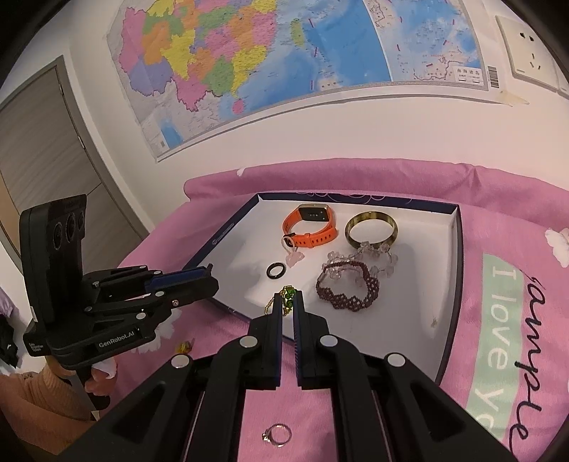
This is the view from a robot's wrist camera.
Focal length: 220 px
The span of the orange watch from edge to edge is 6.9 centimeters.
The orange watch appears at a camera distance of 28.5 centimeters.
